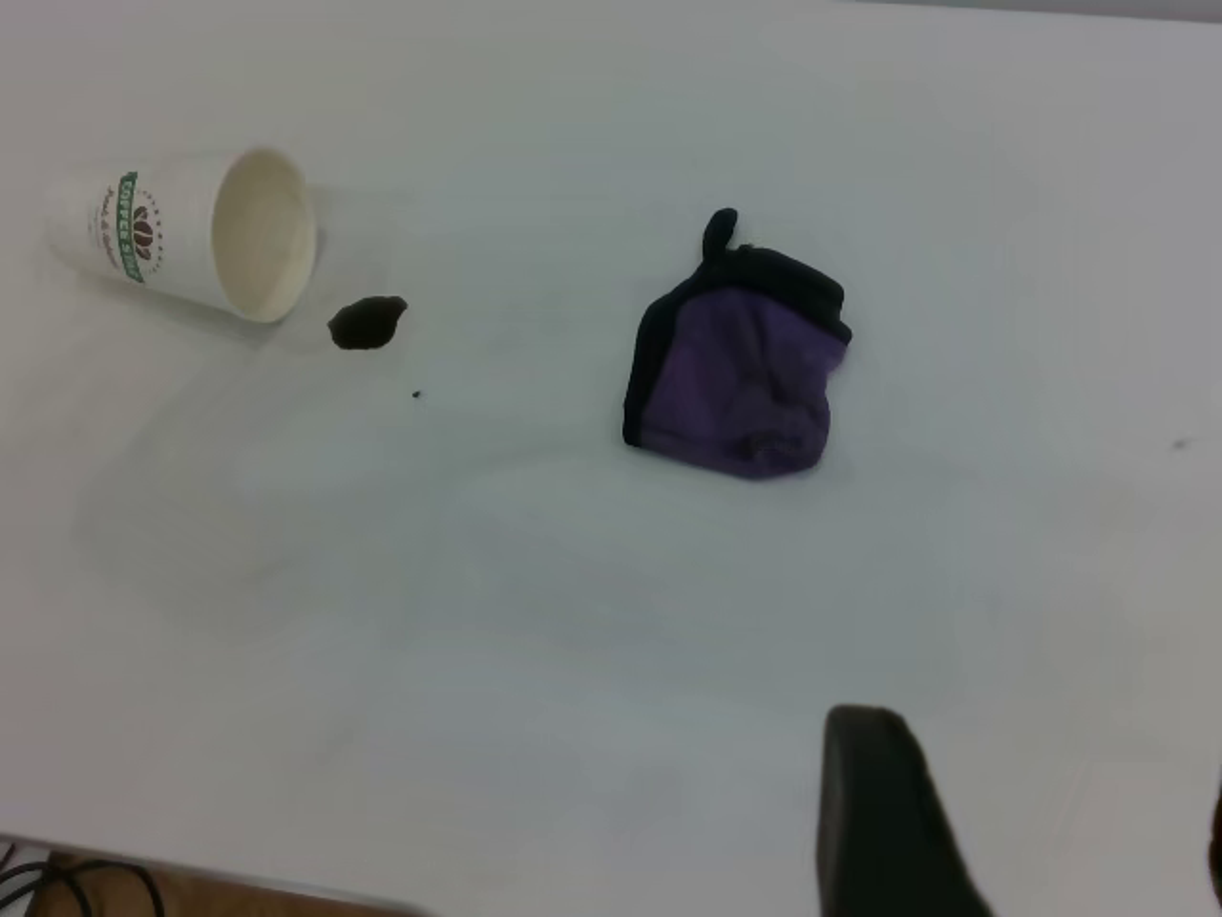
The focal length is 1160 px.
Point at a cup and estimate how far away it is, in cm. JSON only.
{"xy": [193, 230], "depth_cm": 56.2}
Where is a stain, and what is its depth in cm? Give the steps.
Location: (367, 321)
Endpoints: (329, 329), (399, 319)
Span in the image = sqrt((399 - 329)^2 + (329 - 319)^2) = 71 px
True span: about 3.7 cm
Distance = focal length * true span / span in the image = 1160 * 3.7 / 71 = 60.5 cm
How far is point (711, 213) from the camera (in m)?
0.645
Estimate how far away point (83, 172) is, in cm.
59.1
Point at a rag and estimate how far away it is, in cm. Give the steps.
Location: (741, 373)
Endpoints: (639, 321), (837, 367)
Span in the image = sqrt((837 - 639)^2 + (367 - 321)^2) = 203 px
True span: about 10.2 cm
Distance = focal length * true span / span in the image = 1160 * 10.2 / 203 = 58.3 cm
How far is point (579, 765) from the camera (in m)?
0.480
